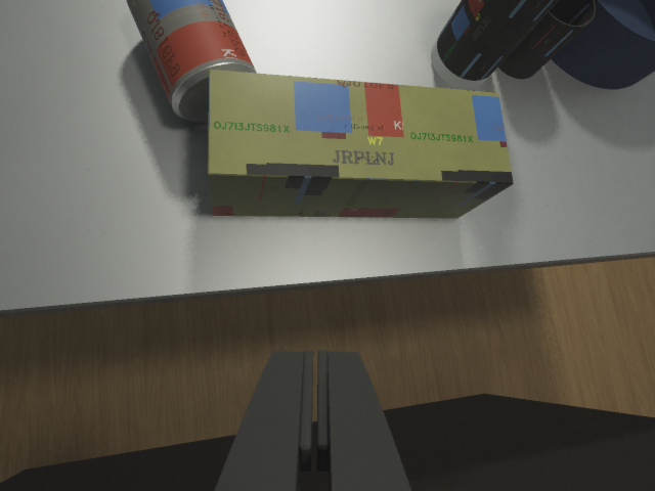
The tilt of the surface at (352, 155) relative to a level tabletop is 0°.
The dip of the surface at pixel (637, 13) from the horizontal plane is 0°.
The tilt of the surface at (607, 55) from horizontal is 89°.
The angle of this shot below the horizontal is 71°.
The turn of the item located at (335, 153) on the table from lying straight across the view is 3°.
